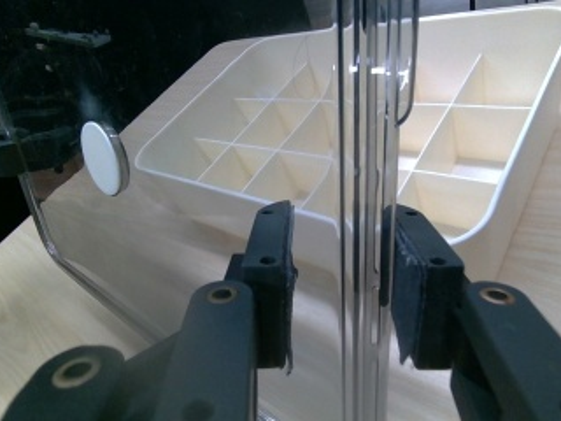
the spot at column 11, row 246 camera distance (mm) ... 518
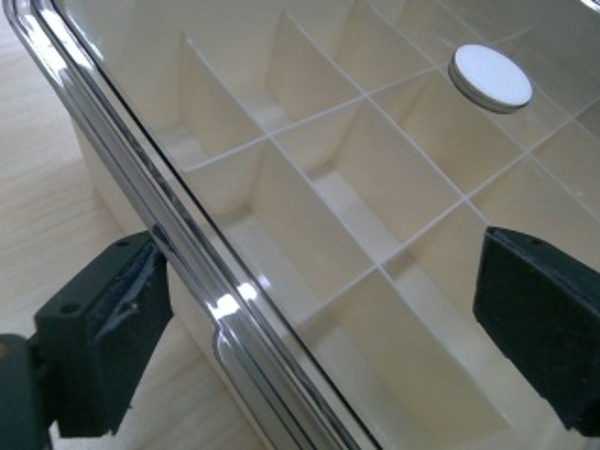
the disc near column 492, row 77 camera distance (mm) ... 166
